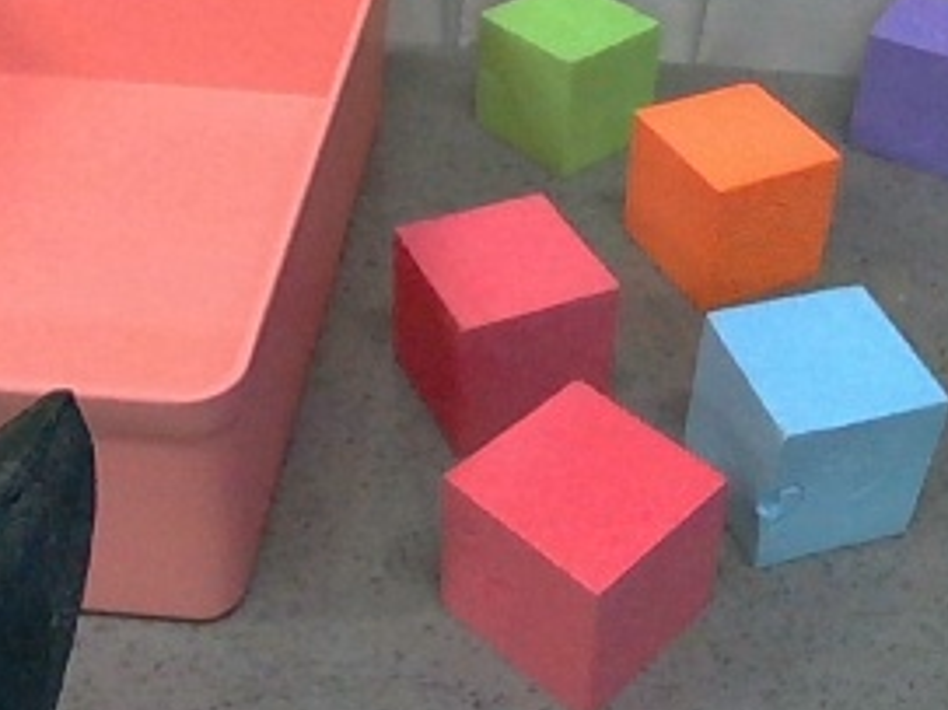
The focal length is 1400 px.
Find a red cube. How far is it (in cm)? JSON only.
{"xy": [582, 519], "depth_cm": 38.5}
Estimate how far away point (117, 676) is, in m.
0.40
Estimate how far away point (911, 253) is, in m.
0.60
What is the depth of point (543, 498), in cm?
39.2
